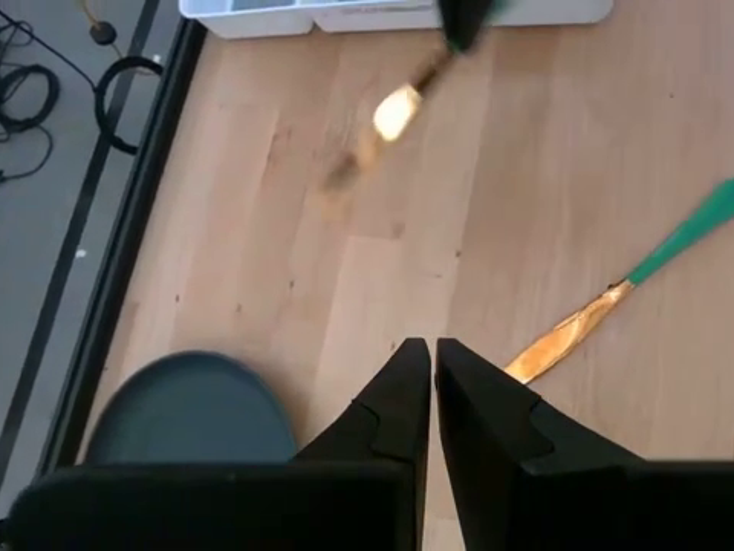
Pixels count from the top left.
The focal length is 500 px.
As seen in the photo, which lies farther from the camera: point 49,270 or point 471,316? point 49,270
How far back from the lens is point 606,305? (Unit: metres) 0.33 metres
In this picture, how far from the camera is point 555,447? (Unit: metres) 0.06 metres
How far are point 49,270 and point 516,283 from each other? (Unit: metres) 1.78 metres
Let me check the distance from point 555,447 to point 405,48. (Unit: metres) 0.43 metres
